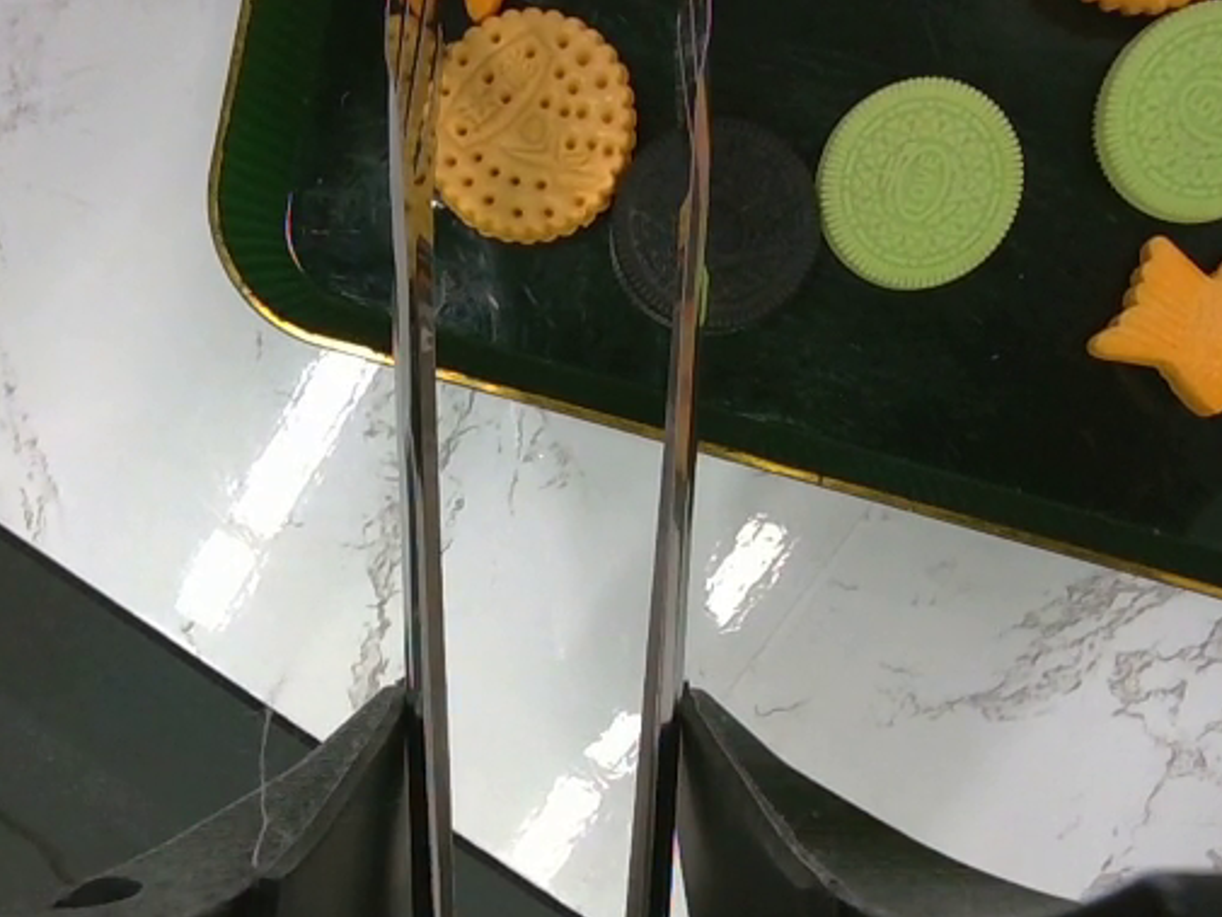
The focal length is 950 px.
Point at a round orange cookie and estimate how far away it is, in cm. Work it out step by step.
Pixel: (535, 148)
Edges: (441, 125), (635, 125)
Apparent span = 635 − 441 = 194 px
True span ≈ 4.3 cm
Distance from the camera = focal length × true span ÷ apparent span = 950 × 4.3 ÷ 194 = 21.1 cm
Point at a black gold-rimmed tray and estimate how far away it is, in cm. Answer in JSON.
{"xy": [959, 402], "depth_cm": 22.3}
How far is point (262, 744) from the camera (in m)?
0.255
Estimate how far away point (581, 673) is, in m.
0.247
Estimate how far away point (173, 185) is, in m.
0.230
